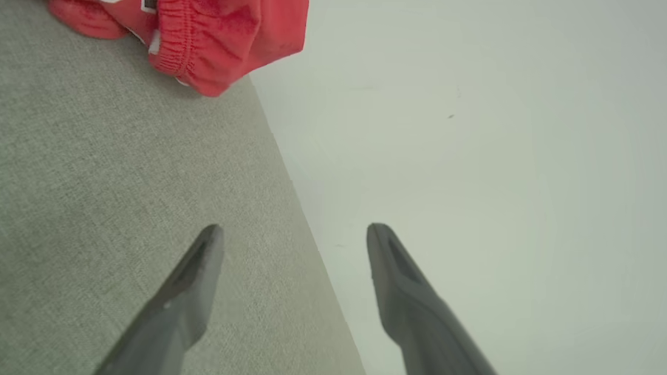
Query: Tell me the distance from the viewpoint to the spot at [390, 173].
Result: 645 mm
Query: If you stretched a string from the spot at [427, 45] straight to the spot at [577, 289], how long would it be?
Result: 533 mm
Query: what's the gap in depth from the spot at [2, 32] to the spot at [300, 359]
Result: 176 mm
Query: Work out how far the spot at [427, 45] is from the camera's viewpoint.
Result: 580 mm
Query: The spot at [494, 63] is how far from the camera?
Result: 586 mm
